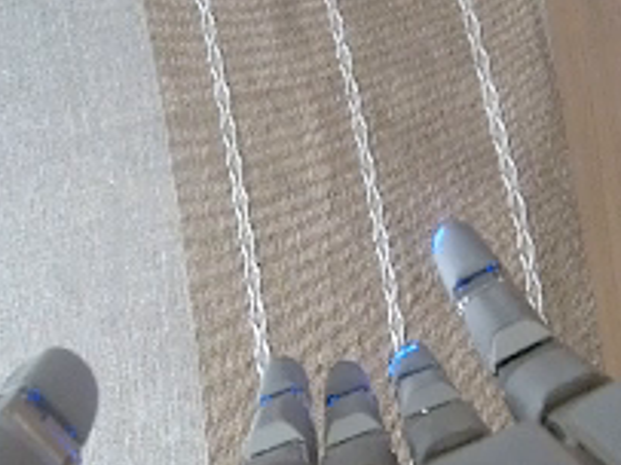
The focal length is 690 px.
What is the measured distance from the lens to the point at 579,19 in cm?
45.5

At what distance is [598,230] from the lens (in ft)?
1.52

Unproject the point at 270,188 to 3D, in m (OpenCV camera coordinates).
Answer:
(-0.030, -0.029, 0.545)

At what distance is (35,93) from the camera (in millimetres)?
606

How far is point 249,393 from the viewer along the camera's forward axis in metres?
0.51

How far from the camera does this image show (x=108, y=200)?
567 mm

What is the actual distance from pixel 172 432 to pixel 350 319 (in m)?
0.15

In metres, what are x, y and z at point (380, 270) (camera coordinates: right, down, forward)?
(0.054, 0.029, 0.514)

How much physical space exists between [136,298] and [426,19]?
30.7 cm

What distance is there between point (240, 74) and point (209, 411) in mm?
249

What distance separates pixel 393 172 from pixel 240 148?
12.3cm

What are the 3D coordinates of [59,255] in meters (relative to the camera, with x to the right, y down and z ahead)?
(-0.202, 0.020, 0.563)

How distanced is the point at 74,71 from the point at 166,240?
165 mm

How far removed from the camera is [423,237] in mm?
516

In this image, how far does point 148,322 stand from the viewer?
0.53 metres

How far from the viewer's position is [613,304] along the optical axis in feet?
1.44

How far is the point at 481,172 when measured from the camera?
52.3cm
